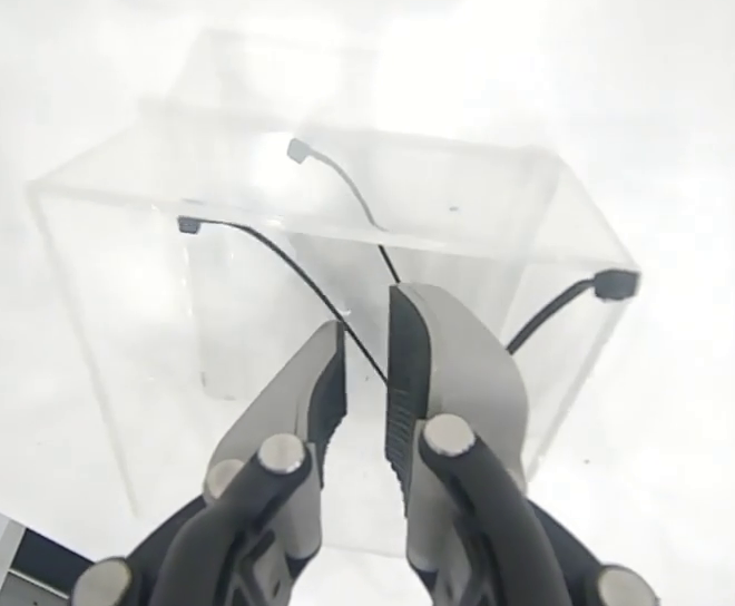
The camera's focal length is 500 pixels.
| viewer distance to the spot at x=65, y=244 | 13.6 cm |
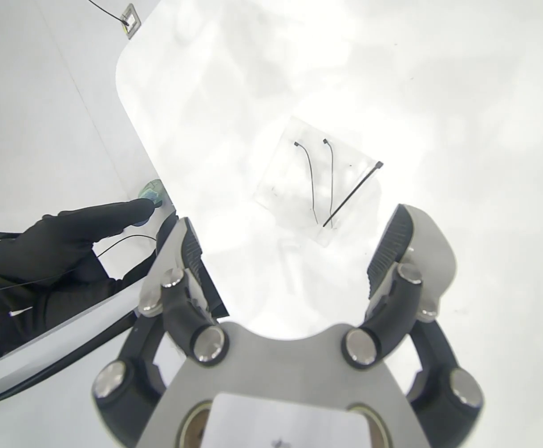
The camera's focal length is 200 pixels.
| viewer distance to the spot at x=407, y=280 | 7.1 cm |
